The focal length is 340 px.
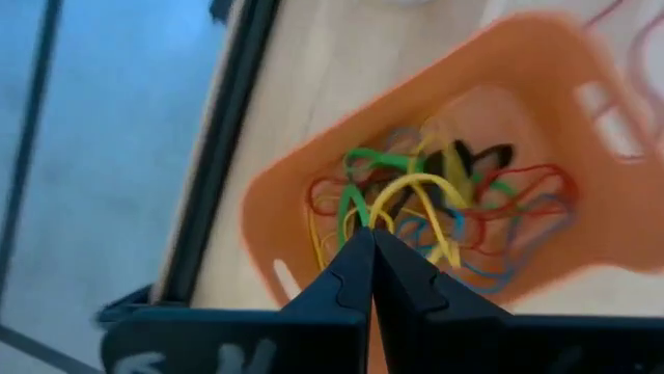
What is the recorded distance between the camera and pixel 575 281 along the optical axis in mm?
231

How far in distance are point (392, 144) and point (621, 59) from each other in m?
0.160

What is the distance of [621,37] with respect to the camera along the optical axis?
0.724ft

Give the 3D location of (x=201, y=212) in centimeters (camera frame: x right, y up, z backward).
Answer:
(-10.5, -1.7, -26.5)

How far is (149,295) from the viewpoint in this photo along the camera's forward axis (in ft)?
0.946

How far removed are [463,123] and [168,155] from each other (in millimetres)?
768

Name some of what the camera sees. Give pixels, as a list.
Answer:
- green band (349, 192)
- yellow band (412, 180)

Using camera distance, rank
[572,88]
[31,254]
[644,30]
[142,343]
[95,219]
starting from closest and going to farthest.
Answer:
[142,343], [572,88], [644,30], [95,219], [31,254]

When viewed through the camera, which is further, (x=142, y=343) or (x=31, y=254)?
(x=31, y=254)

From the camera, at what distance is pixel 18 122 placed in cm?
103.6

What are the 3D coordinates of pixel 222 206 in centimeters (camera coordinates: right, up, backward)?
(-9.2, -1.3, -27.4)

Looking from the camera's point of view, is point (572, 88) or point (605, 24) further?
point (605, 24)

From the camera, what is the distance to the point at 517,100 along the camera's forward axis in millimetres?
223

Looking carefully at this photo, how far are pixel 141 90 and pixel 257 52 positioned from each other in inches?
28.47

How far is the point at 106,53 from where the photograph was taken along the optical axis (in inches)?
33.55

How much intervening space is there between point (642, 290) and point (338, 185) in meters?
0.217

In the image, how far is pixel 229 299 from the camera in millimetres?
276

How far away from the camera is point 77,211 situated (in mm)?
911
